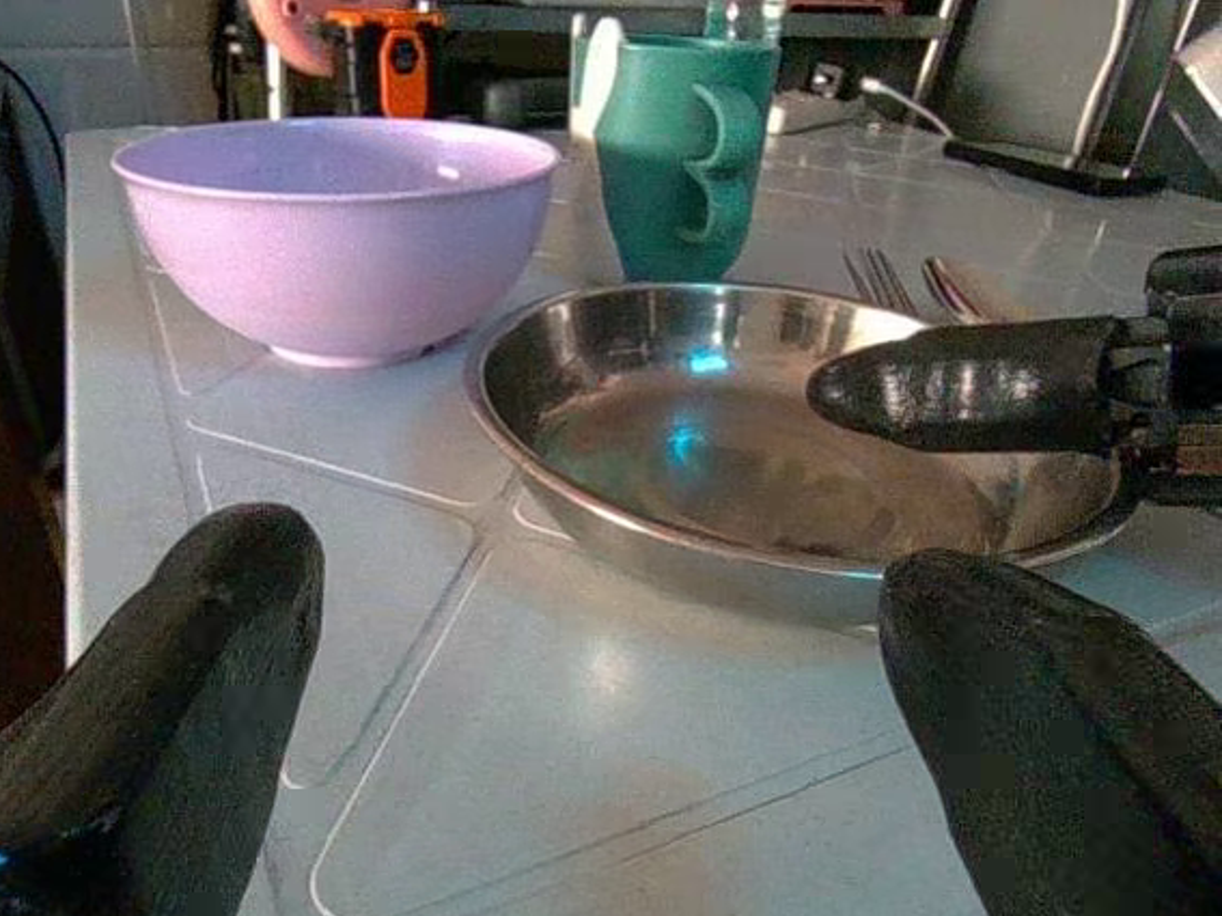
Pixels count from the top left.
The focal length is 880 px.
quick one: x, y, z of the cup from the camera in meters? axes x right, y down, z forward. (0.046, -0.145, 0.310)
